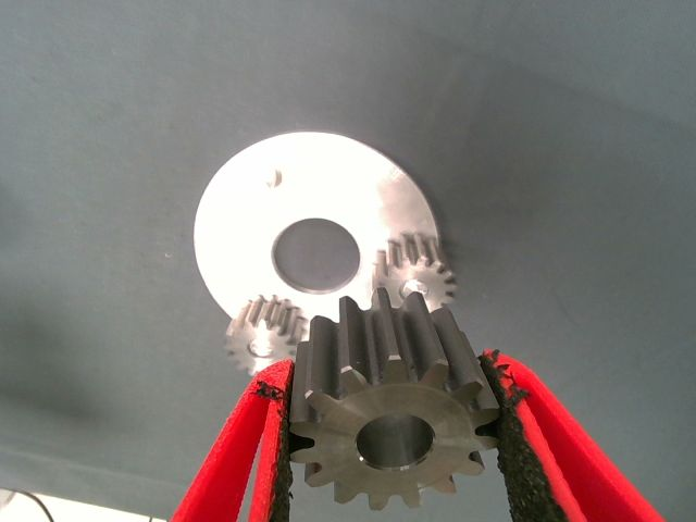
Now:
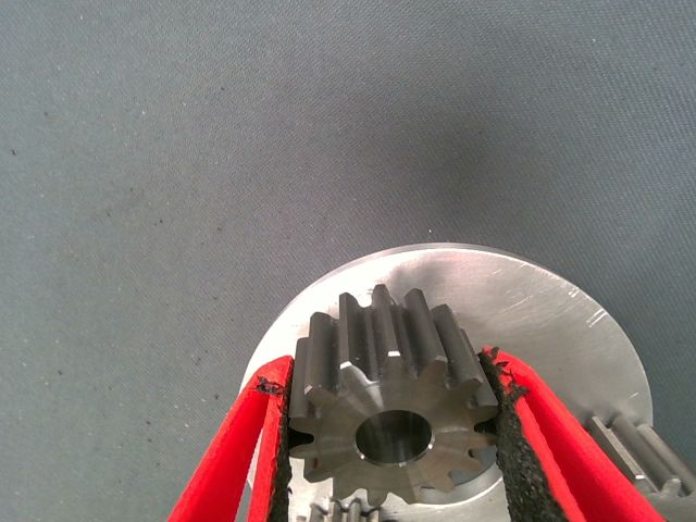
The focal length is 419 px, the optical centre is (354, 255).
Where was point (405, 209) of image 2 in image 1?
[303, 109]
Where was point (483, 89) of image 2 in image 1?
[347, 27]
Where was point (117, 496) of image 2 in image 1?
[139, 304]
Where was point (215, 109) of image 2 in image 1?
[175, 42]
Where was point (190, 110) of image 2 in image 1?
[159, 42]
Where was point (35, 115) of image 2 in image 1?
[55, 46]
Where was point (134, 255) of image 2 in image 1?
[132, 142]
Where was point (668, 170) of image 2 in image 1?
[469, 81]
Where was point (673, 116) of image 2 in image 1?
[470, 45]
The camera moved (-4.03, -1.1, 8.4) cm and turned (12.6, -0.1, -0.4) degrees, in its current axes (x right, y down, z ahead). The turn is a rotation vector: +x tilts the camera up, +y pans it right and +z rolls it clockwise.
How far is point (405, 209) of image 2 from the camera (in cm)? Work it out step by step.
Match in image 1: (303, 109)
Lens distortion: small
Corrected for the turn = (303, 109) rotated by (-12.6, 0.1, 0.4) degrees = (307, 206)
Shift in x = 307 - 405 = -98 px
Pixels from centre = 307 - 354 = -47 px
Depth = (focal length × move right - pixels from centre × move ahead) / shift = (419 × (-4.03) - (-47) × 8.4) / (-98) = (-1688.57 - (-394.8)) / (-98) = -1293.77 / (-98) = 13.2 cm
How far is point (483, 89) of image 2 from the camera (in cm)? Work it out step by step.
Match in image 1: (347, 27)
Lens distortion: small
Corrected for the turn = (347, 27) rotated by (-12.6, 0.1, 0.4) degrees = (349, 135)
Shift in x = 349 - 483 = -134 px
Pixels from centre = 349 - 354 = -5 px
Depth = (focal length × move right - pixels from centre × move ahead) / shift = (419 × (-4.03) - (-5) × 8.4) / (-134) = (-1688.57 - (-42)) / (-134) = -1646.57 / (-134) = 12.3 cm
